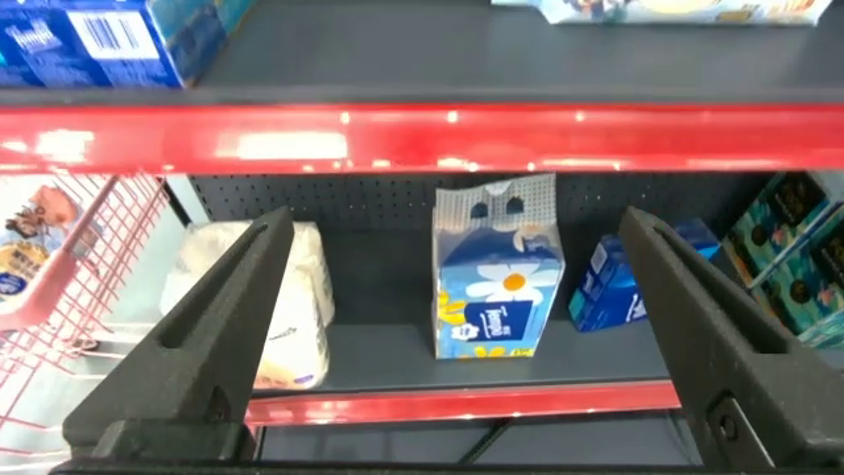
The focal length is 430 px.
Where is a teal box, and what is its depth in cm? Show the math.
Position in the image: (499, 263)
Opposite edges: (434, 267), (563, 265)
Size in the image = sqrt((563 - 434)**2 + (267 - 265)**2) = 129 px
Physical size ~ 13.5 cm
Depth = focal length * physical size / size in the image = 430 * 13.5 / 129 = 45.0 cm
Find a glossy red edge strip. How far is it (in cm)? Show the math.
Position in the image: (338, 137)
Opposite edges: (421, 104), (421, 172)
Size in the image = 172 - 104 = 68 px
Physical size ~ 3.9 cm
Depth = focal length * physical size / size in the image = 430 * 3.9 / 68 = 24.7 cm
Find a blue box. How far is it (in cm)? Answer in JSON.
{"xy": [608, 304], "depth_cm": 55.9}
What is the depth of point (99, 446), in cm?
6.0
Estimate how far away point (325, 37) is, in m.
0.30
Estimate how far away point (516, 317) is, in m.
0.51
